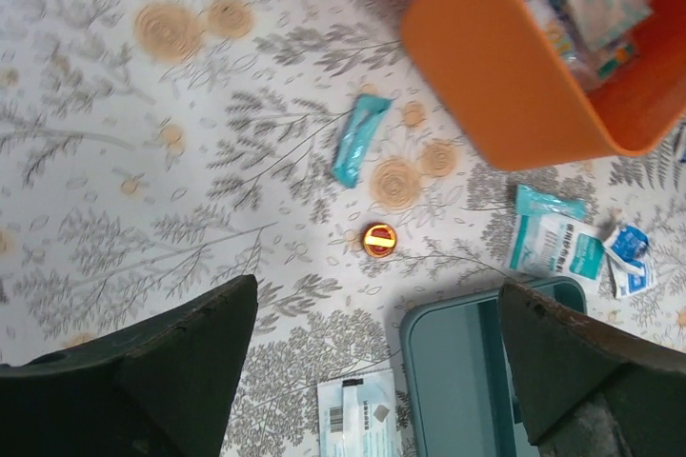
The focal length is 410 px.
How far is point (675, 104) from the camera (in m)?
0.23
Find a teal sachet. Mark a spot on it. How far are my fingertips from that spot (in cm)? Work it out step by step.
Where the fingertips would meet: pixel (374, 284), depth ≈ 14.9 cm
Teal sachet: pixel (360, 138), depth ≈ 29.4 cm
Ahead = object depth − fingertip depth = 29.4 − 14.9 = 14.5 cm
Right of the fingertips ≈ -1.2 cm
Down from the fingertips ≈ -8.6 cm
Total distance = √(ahead² + right² + down²) = √(14.5² + (-1.2)² + (-8.6)²) = 16.9 cm
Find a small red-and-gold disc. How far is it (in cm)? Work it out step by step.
Pixel: (379, 240)
Edges: (362, 240), (396, 240)
Size in pixels = 396 − 362 = 34 px
Actual size ≈ 2.6 cm
Distance = focal length × actual size / size in pixels = 410 × 2.6 / 34 = 31.4 cm
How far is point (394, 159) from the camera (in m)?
0.31
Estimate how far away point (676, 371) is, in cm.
6.2
